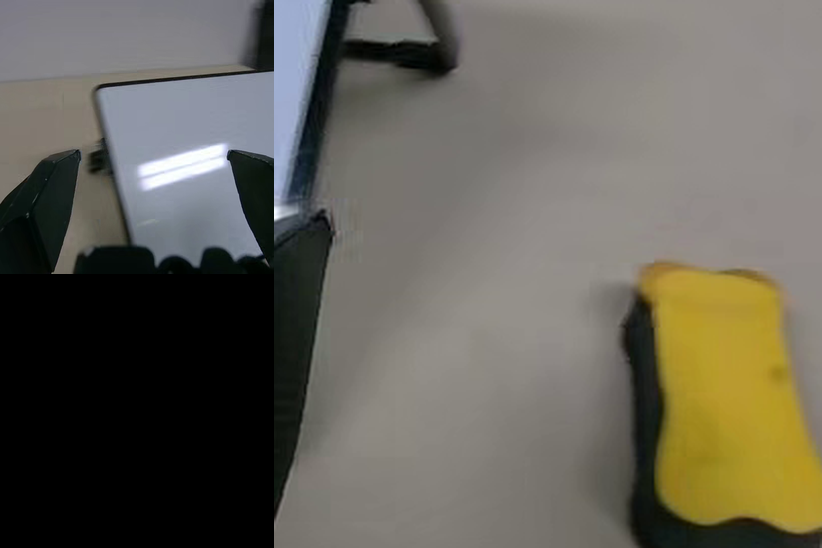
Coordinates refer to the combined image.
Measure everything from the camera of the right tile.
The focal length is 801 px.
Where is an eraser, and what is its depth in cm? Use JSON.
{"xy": [729, 419], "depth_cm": 20.0}
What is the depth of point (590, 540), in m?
0.197
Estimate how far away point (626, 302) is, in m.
0.254
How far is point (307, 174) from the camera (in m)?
0.187
